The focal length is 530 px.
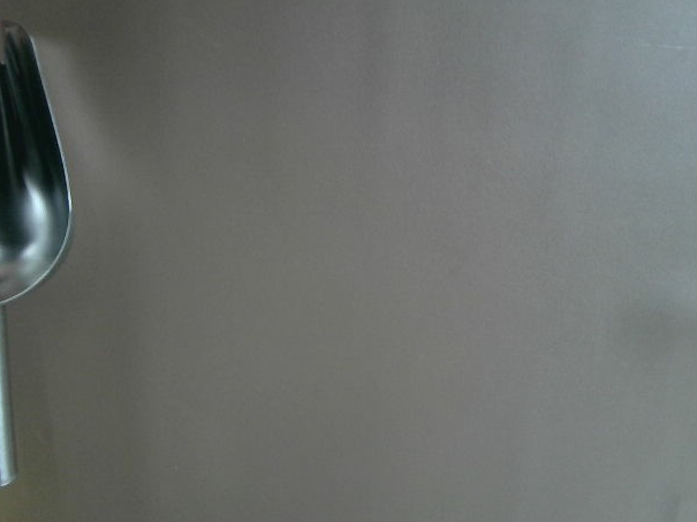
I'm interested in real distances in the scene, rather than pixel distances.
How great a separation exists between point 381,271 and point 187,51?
169 mm

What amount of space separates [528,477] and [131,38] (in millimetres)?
384

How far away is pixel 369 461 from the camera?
1.199 feet

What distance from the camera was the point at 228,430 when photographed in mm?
346

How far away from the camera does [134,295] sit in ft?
1.046

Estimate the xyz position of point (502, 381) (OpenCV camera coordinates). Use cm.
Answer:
(10.6, 8.3, 36.5)

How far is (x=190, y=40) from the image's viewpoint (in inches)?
11.46

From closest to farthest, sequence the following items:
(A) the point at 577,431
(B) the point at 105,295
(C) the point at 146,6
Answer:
(C) the point at 146,6, (B) the point at 105,295, (A) the point at 577,431

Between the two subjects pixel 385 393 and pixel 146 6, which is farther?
pixel 385 393

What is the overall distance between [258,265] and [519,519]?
10.66 inches

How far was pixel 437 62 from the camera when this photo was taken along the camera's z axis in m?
0.311

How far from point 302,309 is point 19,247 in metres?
0.157

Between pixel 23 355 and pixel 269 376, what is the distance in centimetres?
14.5

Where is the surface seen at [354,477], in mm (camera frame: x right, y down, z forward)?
(4, 149, 367)

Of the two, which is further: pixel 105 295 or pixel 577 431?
pixel 577 431

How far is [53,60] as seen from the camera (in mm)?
284

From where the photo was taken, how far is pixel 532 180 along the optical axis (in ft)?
1.098

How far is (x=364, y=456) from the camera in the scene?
0.364 m

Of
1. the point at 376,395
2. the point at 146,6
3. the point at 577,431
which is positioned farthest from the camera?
the point at 577,431

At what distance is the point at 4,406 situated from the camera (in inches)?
10.79

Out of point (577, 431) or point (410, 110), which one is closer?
point (410, 110)

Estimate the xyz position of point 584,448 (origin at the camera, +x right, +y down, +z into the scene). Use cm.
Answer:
(17.3, 13.7, 38.7)
